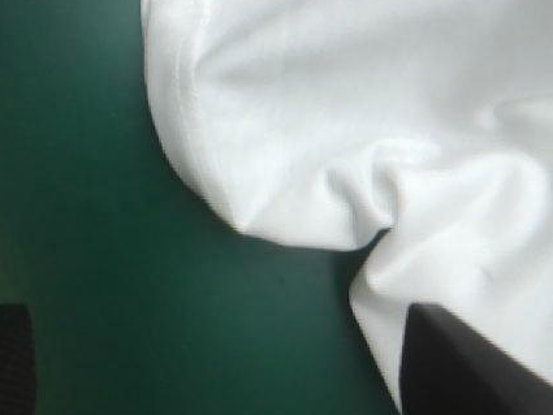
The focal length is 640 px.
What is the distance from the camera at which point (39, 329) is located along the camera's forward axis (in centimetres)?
21.4

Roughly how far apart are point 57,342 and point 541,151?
17.7 cm

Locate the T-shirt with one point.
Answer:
(392, 69)

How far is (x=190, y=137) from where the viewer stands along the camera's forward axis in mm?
202

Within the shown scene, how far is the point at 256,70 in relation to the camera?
20.9 centimetres

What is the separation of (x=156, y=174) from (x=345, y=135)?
65 mm

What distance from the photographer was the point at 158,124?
20.2cm

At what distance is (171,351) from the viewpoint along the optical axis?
223 mm

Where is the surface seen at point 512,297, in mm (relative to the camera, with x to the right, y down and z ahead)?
(79, 30, 229)

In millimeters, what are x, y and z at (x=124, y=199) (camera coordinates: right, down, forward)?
(-51, -3, 212)

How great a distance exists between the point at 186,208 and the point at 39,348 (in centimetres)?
6.9

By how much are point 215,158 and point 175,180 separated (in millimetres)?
19

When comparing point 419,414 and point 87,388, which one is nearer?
point 419,414

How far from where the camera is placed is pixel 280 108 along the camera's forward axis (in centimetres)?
21.2

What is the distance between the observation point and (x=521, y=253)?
23.0 centimetres

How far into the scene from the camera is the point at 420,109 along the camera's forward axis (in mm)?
222

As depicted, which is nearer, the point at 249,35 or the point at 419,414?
the point at 419,414
